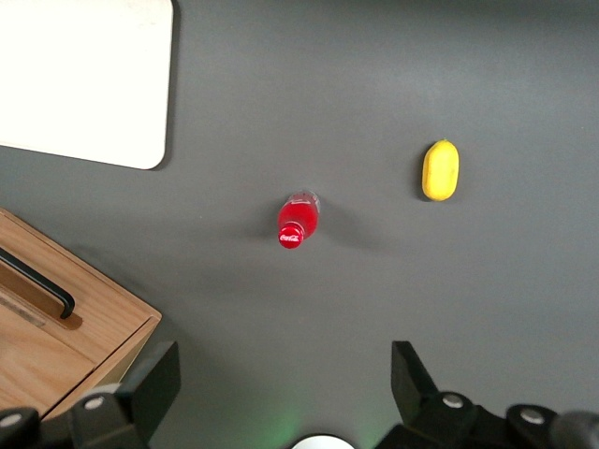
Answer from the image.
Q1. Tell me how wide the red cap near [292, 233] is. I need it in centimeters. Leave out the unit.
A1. 2.7

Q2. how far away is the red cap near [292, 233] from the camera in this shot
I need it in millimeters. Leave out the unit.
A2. 399

